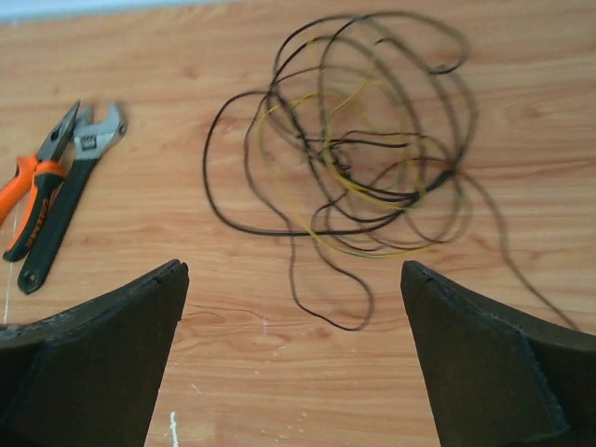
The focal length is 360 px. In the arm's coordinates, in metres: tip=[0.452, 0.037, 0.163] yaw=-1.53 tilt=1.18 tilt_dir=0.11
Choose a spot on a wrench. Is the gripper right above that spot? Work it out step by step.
Wrench: pixel (94, 139)
Spot straight below the gripper: (313, 301)
Error right in the picture ≈ -0.207 m
Error up in the picture ≈ 0.152 m
Picture right, in the arm's axes = (cos(yaw), sin(yaw)) = (cos(-1.53), sin(-1.53)) = (0.041, -0.999)
Picture up, in the arm's axes = (-sin(yaw), cos(yaw)) = (0.999, 0.041)
Move = error right · picture right + error up · picture up = -0.207 · (0.041, -0.999) + 0.152 · (0.999, 0.041) = (0.143, 0.213) m
New position = tip + move = (0.452, 0.037) + (0.143, 0.213) = (0.595, 0.250) m
Length of the move = √(0.143² + 0.213²) = 0.257 m
Lined up (within 0.02 m)? 0.257 ≥ 0.02, so no
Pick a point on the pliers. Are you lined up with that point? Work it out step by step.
Pliers: pixel (40, 174)
Spot straight below the gripper: (313, 301)
Error right in the picture ≈ -0.248 m
Error up in the picture ≈ 0.113 m
Picture right, in the arm's axes = (cos(yaw), sin(yaw)) = (cos(-1.53), sin(-1.53)) = (0.041, -0.999)
Picture up, in the arm's axes = (-sin(yaw), cos(yaw)) = (0.999, 0.041)
Move = error right · picture right + error up · picture up = -0.248 · (0.041, -0.999) + 0.113 · (0.999, 0.041) = (0.103, 0.252) m
New position = tip + move = (0.452, 0.037) + (0.103, 0.252) = (0.555, 0.289) m
Length of the move = √(0.103² + 0.252²) = 0.272 m
Lined up (within 0.02 m)? 0.272 ≥ 0.02, so no
